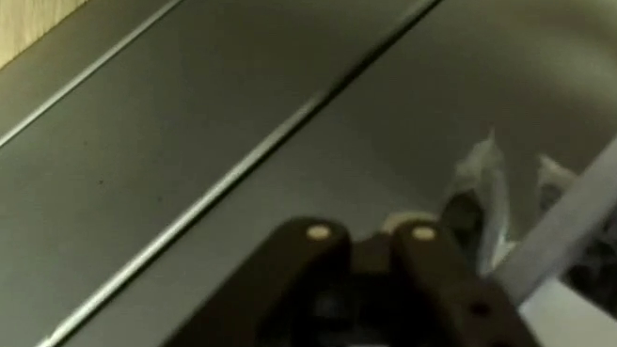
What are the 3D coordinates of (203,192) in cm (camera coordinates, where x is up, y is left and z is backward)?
(-0.5, 3.1, -21.2)

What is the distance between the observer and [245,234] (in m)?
0.20

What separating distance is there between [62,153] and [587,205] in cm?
18.2

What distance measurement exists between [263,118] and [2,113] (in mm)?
118

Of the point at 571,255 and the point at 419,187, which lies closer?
the point at 571,255

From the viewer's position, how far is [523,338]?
9.0 centimetres

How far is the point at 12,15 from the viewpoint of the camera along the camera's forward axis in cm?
28.3

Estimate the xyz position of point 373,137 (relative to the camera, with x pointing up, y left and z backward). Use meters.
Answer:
(0.011, -0.019, -0.201)

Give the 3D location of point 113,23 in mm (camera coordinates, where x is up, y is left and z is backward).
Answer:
(60, 77, -283)

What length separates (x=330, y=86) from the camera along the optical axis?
0.22 metres

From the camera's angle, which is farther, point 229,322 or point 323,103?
point 323,103

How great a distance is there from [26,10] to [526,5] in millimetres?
196

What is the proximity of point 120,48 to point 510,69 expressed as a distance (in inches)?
6.02

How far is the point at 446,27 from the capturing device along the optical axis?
0.699ft

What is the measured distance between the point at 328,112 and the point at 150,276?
2.79 inches

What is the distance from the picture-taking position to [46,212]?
236 millimetres

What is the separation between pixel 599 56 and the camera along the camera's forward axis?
188 mm

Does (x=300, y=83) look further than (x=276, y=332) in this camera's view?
Yes

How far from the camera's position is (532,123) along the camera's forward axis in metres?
0.18

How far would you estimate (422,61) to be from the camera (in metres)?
0.21

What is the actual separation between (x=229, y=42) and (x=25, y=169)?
8.3 cm
